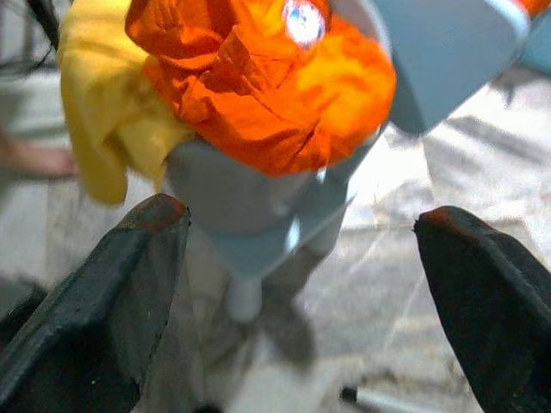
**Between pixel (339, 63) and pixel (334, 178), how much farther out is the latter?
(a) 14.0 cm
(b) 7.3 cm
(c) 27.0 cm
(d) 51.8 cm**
(c) 27.0 cm

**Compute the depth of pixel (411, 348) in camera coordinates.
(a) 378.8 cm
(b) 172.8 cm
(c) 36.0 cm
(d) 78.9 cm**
(d) 78.9 cm

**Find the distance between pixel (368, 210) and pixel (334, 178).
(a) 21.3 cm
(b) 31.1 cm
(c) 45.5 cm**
(b) 31.1 cm

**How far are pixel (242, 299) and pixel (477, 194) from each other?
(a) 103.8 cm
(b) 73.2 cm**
(b) 73.2 cm

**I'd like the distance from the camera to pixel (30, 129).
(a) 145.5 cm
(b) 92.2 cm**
(b) 92.2 cm

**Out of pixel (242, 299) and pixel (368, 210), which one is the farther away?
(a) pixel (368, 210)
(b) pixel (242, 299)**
(a) pixel (368, 210)

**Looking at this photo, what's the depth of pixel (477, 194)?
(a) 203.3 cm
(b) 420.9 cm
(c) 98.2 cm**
(c) 98.2 cm

